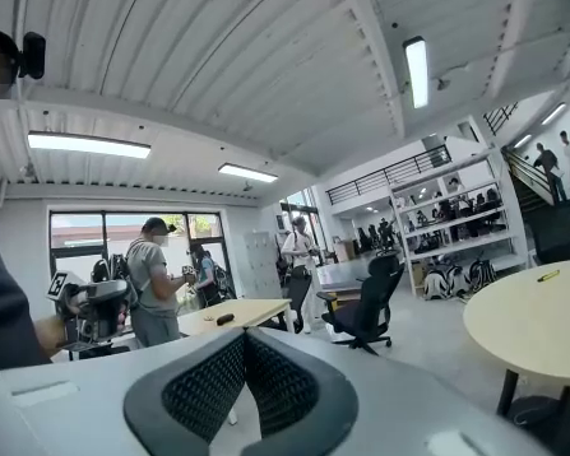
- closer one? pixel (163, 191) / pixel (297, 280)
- pixel (297, 280)
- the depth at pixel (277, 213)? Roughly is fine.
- 6.0 m
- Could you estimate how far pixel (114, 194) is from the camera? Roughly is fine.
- 2.4 m
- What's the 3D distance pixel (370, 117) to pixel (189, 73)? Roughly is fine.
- 2.6 m
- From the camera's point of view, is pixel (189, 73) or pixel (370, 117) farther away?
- pixel (370, 117)
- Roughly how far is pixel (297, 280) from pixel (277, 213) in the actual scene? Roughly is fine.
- 3.8 m
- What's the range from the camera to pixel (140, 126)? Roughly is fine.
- 1.6 m
